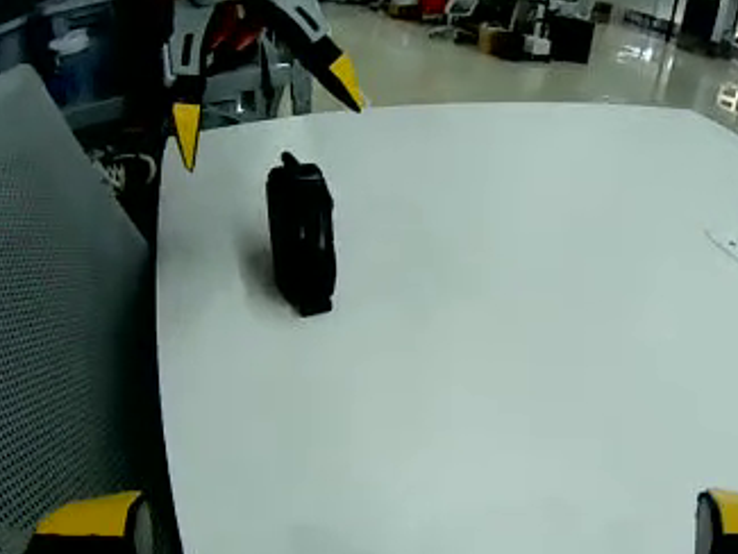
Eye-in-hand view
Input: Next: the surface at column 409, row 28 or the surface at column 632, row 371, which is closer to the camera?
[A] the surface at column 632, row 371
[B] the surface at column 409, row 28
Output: A
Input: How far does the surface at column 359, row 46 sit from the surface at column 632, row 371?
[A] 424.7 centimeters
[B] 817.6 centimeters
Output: A
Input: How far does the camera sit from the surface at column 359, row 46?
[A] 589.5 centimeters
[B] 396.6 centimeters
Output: B
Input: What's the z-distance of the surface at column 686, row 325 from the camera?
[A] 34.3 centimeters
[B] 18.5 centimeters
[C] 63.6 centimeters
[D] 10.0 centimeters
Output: A
